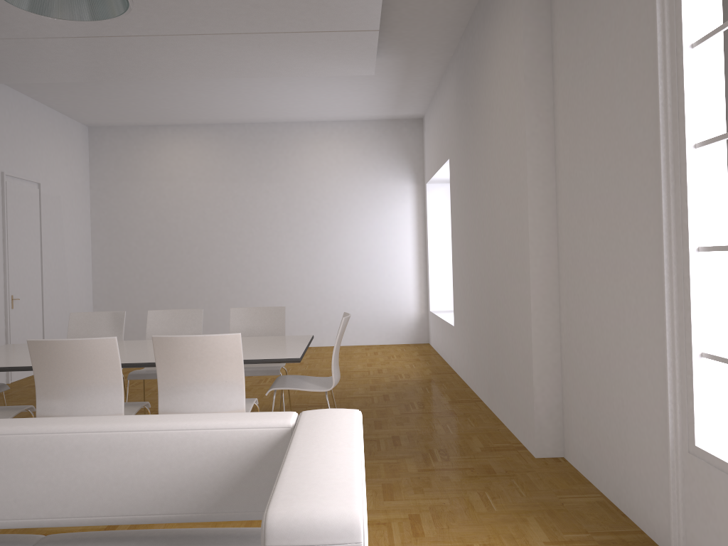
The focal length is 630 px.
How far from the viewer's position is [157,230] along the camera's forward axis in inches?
384

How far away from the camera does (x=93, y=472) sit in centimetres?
170

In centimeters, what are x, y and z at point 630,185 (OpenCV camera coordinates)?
(125, -35, 295)

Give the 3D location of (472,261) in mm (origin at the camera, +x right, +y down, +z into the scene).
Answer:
(1034, 14, 6014)

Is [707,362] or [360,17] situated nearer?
[707,362]

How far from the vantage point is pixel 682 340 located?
2.53 metres

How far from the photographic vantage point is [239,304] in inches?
384

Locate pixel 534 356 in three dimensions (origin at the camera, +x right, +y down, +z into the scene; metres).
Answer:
(1.09, 0.62, 4.04)

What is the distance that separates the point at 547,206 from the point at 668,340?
5.32 ft

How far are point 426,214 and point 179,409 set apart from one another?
21.9ft

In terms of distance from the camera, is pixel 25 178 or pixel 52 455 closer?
pixel 52 455

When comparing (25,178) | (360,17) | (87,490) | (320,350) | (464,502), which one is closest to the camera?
(87,490)

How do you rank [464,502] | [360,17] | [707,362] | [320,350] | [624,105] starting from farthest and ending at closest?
1. [320,350]
2. [360,17]
3. [464,502]
4. [624,105]
5. [707,362]

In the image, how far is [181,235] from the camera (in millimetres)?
9757

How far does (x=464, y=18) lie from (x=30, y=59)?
4145mm

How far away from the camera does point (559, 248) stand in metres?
4.00

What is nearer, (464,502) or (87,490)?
(87,490)

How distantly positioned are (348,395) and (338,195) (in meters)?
4.37

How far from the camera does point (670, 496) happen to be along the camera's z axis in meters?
2.58

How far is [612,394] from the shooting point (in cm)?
324

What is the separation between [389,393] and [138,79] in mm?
4264

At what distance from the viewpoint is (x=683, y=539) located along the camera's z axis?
2.55m

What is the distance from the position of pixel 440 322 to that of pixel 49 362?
5.75 m
